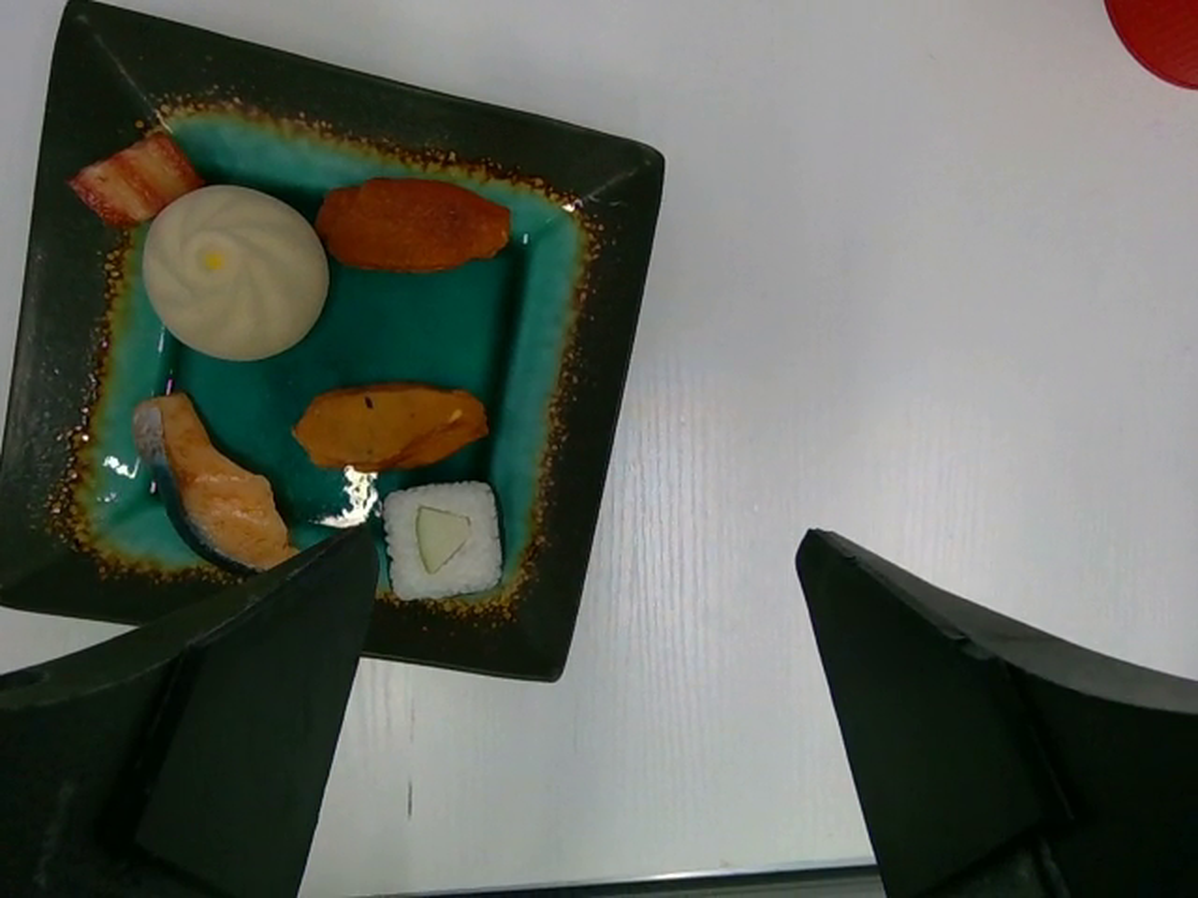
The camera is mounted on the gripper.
the food at pixel 384,223 measured length = 2.7 in
the food at pixel 384,223 est. width = 1.3 in
the food at pixel 384,223 observed depth = 10.1 in
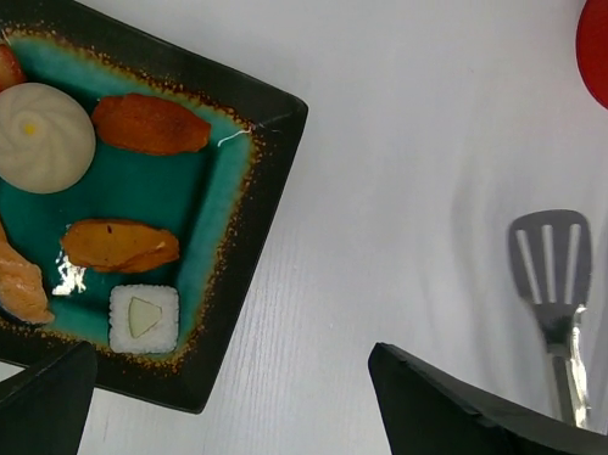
the food at pixel 146,124 observed depth = 10.7 in
